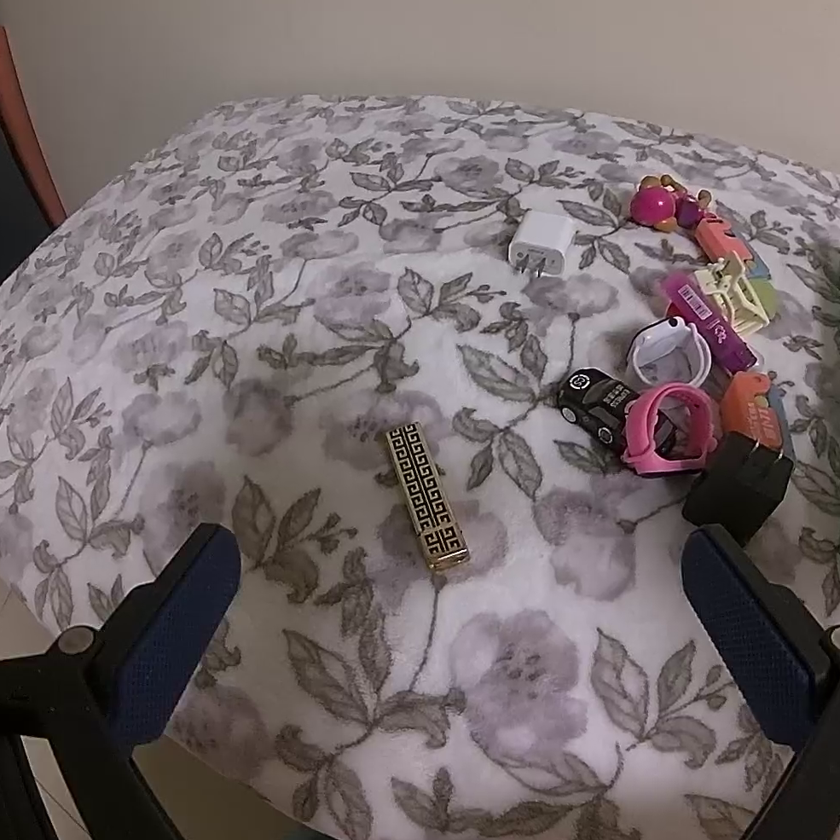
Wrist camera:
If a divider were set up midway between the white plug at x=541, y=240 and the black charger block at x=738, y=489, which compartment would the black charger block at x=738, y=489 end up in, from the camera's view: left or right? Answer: right
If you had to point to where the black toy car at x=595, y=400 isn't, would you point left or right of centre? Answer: left
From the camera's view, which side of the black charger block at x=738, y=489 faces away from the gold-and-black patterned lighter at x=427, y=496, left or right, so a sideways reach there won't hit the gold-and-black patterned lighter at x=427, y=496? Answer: right
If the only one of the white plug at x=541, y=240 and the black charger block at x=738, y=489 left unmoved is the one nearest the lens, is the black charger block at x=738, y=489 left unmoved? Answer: yes
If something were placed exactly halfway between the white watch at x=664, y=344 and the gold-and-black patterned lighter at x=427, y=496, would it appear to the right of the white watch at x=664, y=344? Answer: no
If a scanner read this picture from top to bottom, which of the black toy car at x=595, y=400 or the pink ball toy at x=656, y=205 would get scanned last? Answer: the black toy car
